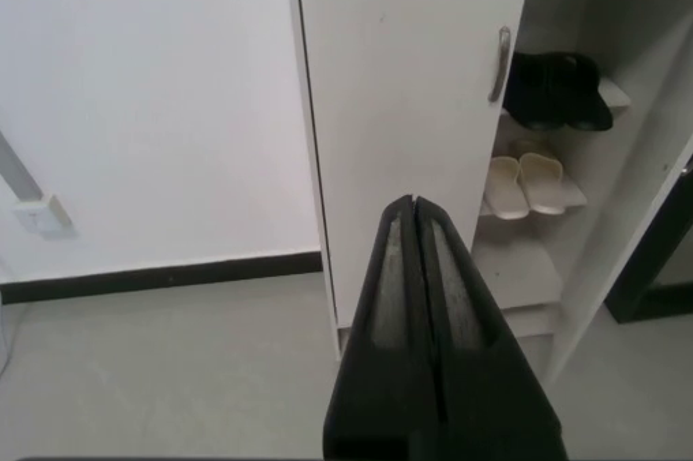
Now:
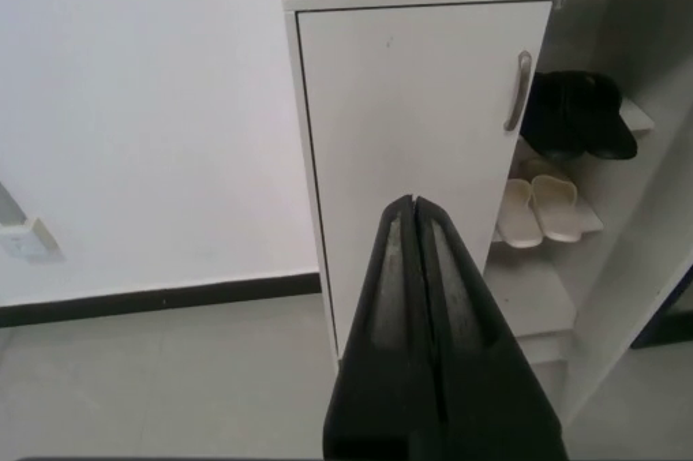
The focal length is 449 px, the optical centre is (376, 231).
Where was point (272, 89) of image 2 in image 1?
[275, 71]
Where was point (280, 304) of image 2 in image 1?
[282, 282]
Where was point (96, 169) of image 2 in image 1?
[109, 148]
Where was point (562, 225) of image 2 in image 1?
[548, 199]
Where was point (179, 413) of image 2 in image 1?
[186, 382]
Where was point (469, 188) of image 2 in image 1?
[458, 158]
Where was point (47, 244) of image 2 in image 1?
[62, 220]
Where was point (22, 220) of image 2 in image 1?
[39, 196]
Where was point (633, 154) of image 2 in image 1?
[609, 126]
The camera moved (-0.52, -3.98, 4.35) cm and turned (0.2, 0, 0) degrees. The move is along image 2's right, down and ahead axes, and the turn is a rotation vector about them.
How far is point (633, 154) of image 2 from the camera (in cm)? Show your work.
Same point in image 1: (609, 126)
Lens distortion: small
Without the rotation = (609, 126) rotated by (-0.2, 0, 0) degrees = (609, 128)
Parallax in y = 128 - 154 = -26 px
Pixels from centre = 128 - 231 = -103 px
Depth = (focal length · move down - pixels from centre · move ahead) / parallax = (449 · (-3.98) - (-103) · 4.35) / (-26) = (-1787.02 - (-448.05)) / (-26) = -1338.97 / (-26) = 51.5 cm
